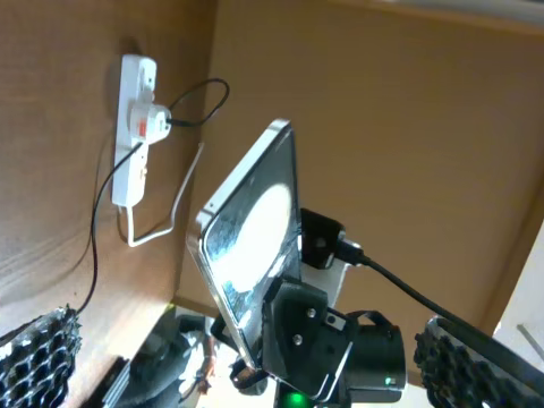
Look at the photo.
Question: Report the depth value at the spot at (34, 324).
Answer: About 0.080 m

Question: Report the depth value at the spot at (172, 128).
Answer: About 0.694 m

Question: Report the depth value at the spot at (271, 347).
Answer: About 0.231 m

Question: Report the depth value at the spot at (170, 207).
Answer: About 0.786 m

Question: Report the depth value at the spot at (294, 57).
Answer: About 0.800 m

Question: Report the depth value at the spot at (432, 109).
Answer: About 0.784 m

